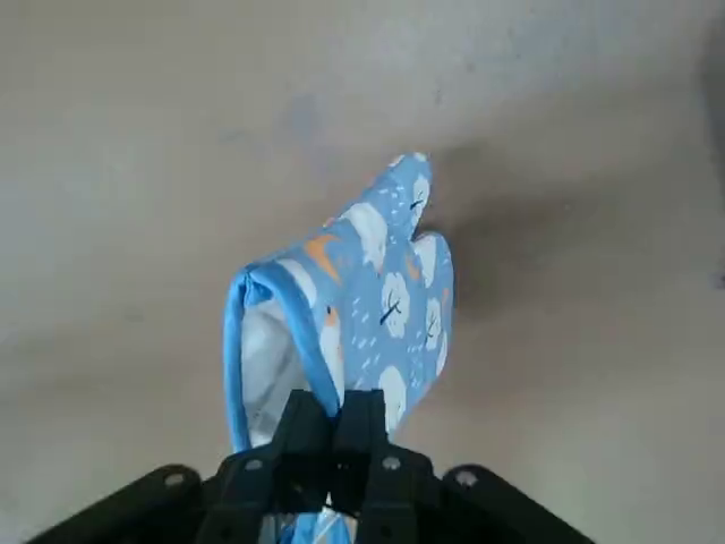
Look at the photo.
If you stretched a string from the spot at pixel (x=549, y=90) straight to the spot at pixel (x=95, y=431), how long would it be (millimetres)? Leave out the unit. 790
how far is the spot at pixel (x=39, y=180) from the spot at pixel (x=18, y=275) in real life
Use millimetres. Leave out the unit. 160
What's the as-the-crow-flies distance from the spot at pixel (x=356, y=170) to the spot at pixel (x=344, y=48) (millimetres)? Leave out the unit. 107
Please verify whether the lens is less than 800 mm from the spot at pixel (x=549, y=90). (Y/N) Y.
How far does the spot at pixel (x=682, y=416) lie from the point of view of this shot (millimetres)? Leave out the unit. 454
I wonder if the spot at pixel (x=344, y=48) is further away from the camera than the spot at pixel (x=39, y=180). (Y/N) N.
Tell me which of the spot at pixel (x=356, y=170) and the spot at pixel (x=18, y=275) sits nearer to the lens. spot at pixel (x=356, y=170)
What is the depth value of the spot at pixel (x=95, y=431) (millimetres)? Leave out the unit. 700
